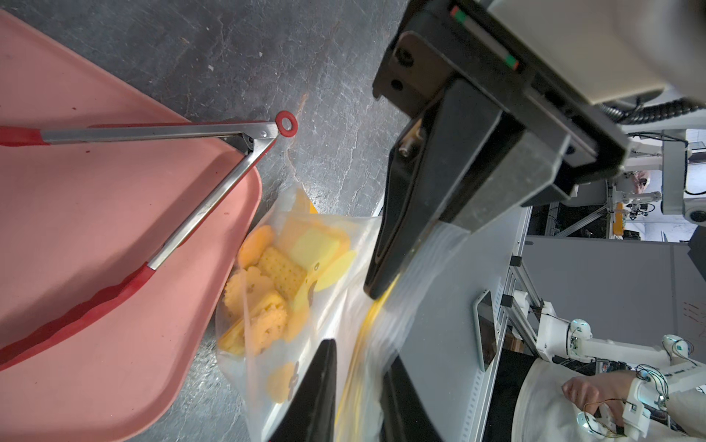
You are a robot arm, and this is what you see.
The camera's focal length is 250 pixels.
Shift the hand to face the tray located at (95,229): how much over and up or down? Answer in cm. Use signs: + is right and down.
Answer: -18.2, -0.1
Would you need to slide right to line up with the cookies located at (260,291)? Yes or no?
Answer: no
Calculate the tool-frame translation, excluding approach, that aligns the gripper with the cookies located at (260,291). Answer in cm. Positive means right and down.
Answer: -7.7, 5.5
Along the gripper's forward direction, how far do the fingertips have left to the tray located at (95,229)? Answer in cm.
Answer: 8.7
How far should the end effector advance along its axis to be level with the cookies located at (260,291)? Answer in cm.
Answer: 9.0
